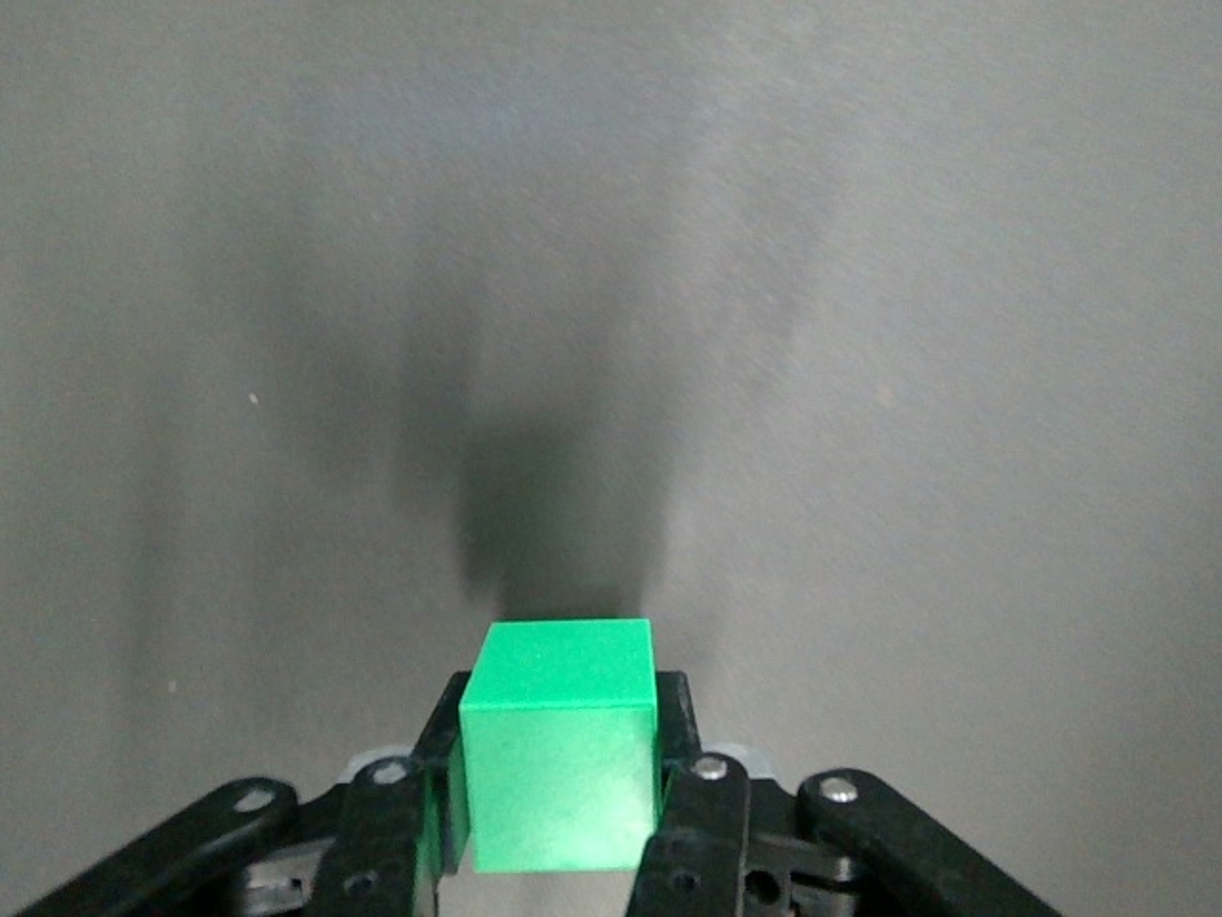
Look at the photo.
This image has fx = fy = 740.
Determine the physical width of the green cube. [m] -> Approximately 0.034 meters.
The green cube is how far from the camera (m)? -> Its depth is about 0.128 meters.
